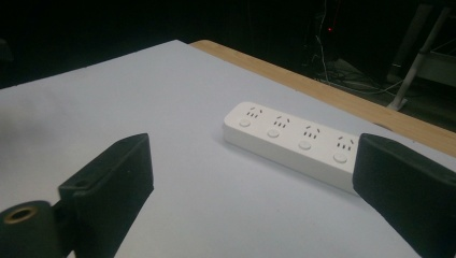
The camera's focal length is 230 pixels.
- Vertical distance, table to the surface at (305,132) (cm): 3.2
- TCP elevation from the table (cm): 15.4
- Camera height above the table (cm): 23.1
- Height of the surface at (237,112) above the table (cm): 3.2
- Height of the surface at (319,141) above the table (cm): 3.2
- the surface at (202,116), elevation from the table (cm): 0.0
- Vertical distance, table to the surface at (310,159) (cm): 2.9
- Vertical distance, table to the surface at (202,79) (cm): 0.0
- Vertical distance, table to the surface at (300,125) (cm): 3.2
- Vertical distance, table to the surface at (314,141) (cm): 3.2
